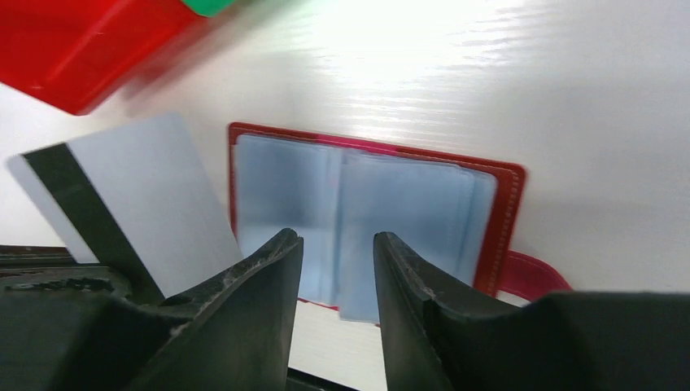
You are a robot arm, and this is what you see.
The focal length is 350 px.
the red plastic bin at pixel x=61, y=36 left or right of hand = Left
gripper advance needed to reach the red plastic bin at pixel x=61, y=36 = 12.3 cm
